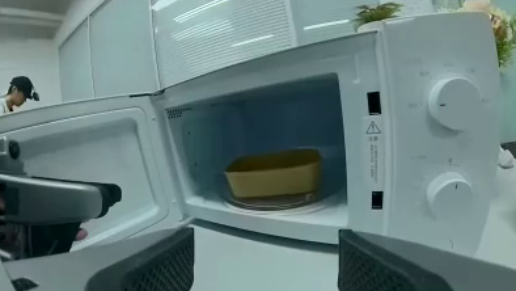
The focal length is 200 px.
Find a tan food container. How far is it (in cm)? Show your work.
Location: (280, 173)
Edge pixels: (227, 178), (321, 169)
Apparent size = √((321 − 227)² + (178 − 169)²) = 94 px
True size ≈ 15.4 cm
Distance from the camera = focal length × true size ÷ apparent size = 200 × 15.4 ÷ 94 = 32.8 cm
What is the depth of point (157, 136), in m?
0.315
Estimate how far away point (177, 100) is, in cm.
30.0
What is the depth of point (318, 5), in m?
1.017
